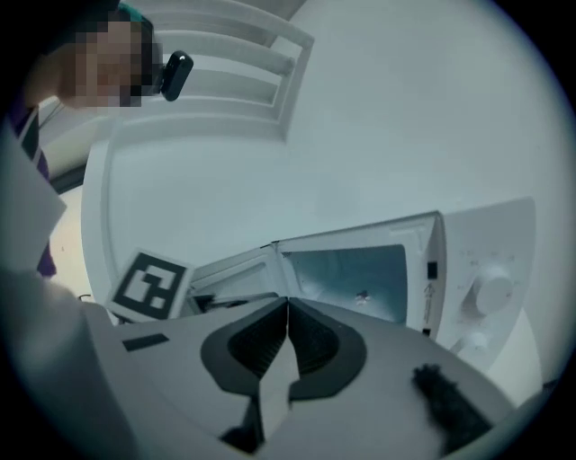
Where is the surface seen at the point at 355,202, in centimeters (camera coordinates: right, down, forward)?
(26.6, -11.4, 51.0)

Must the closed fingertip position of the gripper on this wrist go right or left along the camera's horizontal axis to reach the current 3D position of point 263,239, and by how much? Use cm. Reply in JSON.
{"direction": "left", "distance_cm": 11.5}

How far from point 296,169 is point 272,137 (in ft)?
0.85

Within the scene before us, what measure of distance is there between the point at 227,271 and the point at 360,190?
0.52 m

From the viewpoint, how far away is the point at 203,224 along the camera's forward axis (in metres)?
0.48

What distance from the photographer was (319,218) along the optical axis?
0.68 m

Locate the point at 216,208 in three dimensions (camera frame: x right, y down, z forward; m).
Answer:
(-0.303, -0.091, 0.517)

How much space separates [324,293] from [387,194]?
0.40 meters

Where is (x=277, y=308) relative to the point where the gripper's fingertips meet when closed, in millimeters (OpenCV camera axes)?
(-2, 2, -18)

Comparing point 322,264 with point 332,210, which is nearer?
point 322,264

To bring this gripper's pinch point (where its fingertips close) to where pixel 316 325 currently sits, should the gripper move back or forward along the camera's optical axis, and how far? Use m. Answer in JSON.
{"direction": "back", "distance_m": 0.037}

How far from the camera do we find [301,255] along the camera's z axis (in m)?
0.41

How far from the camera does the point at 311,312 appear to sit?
0.08 metres

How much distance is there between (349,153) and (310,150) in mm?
223

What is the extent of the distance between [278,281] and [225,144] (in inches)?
26.44

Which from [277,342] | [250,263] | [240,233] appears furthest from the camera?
[240,233]

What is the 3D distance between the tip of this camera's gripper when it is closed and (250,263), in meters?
0.22

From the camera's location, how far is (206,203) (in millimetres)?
496

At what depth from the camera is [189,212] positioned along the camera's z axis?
45.5cm

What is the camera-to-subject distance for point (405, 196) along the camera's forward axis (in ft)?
1.17

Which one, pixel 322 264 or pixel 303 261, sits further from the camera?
pixel 322 264

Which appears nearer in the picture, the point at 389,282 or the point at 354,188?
the point at 389,282

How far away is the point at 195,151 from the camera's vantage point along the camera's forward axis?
48.7 centimetres

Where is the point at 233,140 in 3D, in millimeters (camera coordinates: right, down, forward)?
(-290, -466, 594)

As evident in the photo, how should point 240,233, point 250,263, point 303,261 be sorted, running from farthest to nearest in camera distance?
point 240,233 → point 303,261 → point 250,263

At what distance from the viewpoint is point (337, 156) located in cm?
51.9

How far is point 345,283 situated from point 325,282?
6.9 cm
